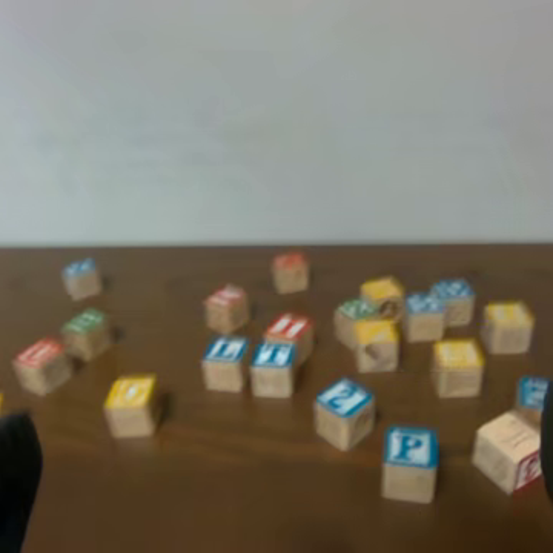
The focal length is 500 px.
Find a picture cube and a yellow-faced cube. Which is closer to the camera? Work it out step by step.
Picture cube: at (509, 440), depth ~ 29.5 cm
Yellow-faced cube: at (456, 367), depth ~ 36.1 cm
Compare the depths: 29.5 < 36.1
Answer: picture cube
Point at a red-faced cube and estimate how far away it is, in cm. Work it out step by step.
Pixel: (289, 331)
Edges: (275, 321), (313, 349)
Span in pixels = sqrt((313 - 275)**2 + (349 - 321)**2) = 47 px
Physical span ~ 4.1 cm
Distance = focal length * physical span / span in pixels = 500 * 4.1 / 47 = 43.6 cm
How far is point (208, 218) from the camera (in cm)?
64.2
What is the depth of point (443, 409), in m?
0.362
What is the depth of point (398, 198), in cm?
59.5
